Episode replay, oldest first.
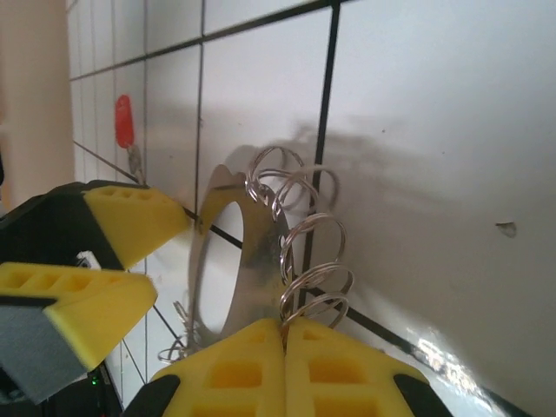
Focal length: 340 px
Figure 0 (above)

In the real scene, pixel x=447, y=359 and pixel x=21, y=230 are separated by 20.4 centimeters, point to point.
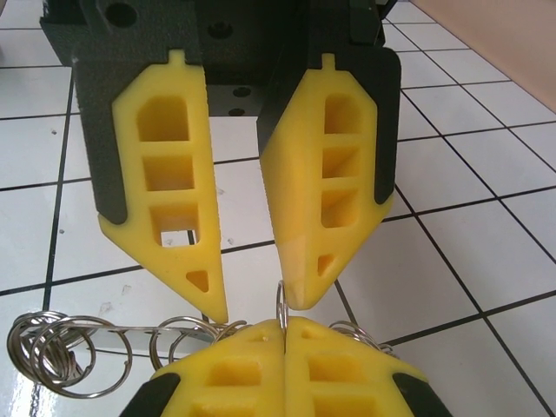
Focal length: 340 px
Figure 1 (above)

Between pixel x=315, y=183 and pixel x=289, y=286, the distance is 3.4 centimeters.
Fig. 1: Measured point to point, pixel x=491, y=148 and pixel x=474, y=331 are 24.3 centimeters apart.
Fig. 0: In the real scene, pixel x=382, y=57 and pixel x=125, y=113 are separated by 26.6 centimeters, point to point.
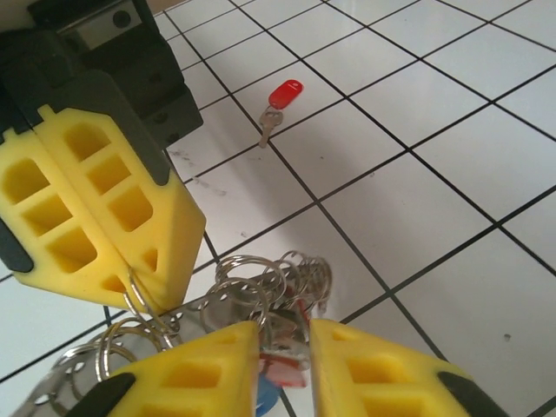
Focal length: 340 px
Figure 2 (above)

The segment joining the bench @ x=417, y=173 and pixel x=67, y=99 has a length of 27.3 centimeters.
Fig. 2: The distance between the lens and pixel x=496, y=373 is 20.7 centimeters.
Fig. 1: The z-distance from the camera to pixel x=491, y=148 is 39.6 centimeters.
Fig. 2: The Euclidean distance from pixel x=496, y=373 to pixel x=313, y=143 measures 23.8 centimeters.
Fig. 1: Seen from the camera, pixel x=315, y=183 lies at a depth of 8.9 centimeters.
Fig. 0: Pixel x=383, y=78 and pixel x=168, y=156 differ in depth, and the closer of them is pixel x=383, y=78.
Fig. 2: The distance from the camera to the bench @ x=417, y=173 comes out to 30.0 centimeters.
